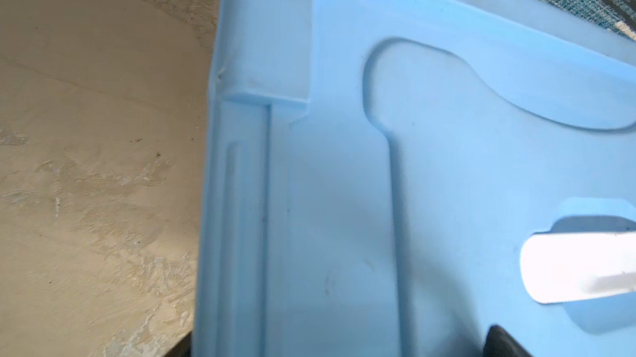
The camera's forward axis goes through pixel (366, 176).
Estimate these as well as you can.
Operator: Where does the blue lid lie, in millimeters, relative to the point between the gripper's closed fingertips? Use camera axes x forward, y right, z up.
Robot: 17, 32, 67
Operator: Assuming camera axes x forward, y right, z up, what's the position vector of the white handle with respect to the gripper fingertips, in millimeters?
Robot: 30, 96, 14
